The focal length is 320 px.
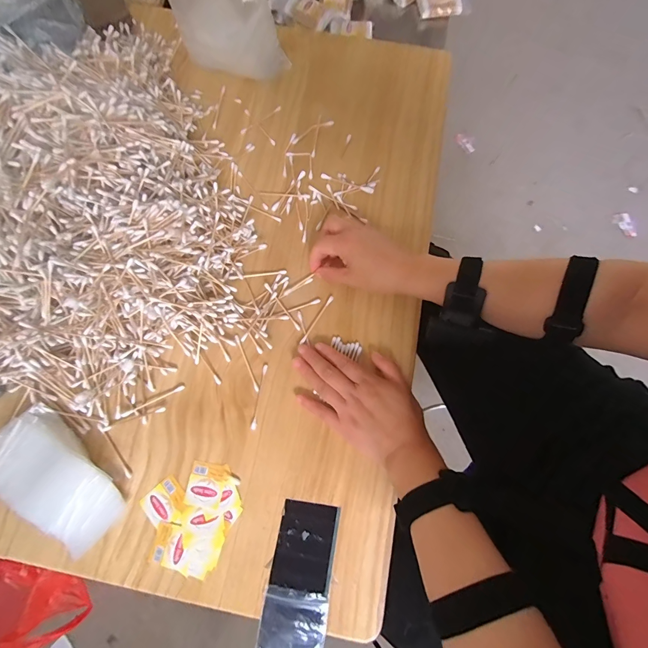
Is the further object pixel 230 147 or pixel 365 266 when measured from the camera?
pixel 230 147

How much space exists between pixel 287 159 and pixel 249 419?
35.2 cm

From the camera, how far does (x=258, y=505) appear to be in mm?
346

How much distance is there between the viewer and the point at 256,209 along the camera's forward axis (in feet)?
1.421

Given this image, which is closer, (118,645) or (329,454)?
(329,454)

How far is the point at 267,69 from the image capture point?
0.485 m

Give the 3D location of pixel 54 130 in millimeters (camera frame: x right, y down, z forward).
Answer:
(-279, -200, 335)

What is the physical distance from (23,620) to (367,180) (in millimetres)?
1047

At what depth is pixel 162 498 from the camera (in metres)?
0.347

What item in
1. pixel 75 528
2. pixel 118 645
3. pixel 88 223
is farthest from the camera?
pixel 118 645

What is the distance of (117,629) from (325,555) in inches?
32.95

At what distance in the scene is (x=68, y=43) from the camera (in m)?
0.359

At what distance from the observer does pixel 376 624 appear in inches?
12.71

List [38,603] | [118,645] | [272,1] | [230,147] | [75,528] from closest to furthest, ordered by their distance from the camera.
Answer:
[75,528], [230,147], [272,1], [38,603], [118,645]

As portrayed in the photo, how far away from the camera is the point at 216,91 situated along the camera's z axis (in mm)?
488

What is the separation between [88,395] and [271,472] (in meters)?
0.222

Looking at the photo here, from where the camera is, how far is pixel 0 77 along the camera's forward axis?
1.092 ft

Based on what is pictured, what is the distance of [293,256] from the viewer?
0.419 m

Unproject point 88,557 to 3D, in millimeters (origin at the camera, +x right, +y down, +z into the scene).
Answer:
(-241, 238, 329)

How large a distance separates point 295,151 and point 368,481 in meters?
0.439

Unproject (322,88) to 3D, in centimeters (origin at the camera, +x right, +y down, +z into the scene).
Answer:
(-0.3, -35.0, 47.9)

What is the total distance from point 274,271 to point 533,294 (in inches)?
11.19

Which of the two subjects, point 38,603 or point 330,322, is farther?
point 38,603
